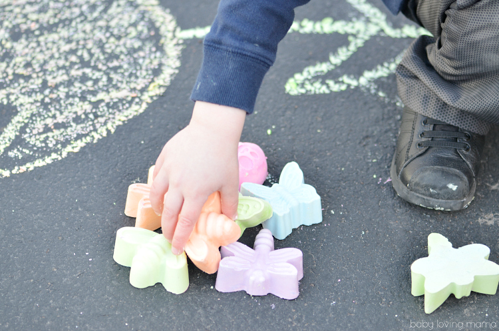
> What depth would a depth sensor at the camera report for the shoe sole in mm?
Around 600 millimeters
> Which of these two is further from the camera: the navy blue sweatshirt cuff, the black sneaker?
The black sneaker
> Would you say pixel (352, 220) lies more than 900 millimeters from where the camera is? True or false?
False
> Which one's further back, the chalk piece at (260, 268) or pixel (336, 144)?
Pixel (336, 144)
> Estimate depth: the orange chalk piece at (211, 240). Measure in mm.
Around 535 millimeters
> From the camera's point of view, which is nearer: pixel (237, 31) or pixel (313, 102)?
Pixel (237, 31)
> What distance separates pixel (336, 144) from the shoe sole at (427, 199) in mm?
Around 115 millimeters
> Distance of pixel (313, 102) relative to the chalk piece at (260, 268) in mm?
Around 243 millimeters
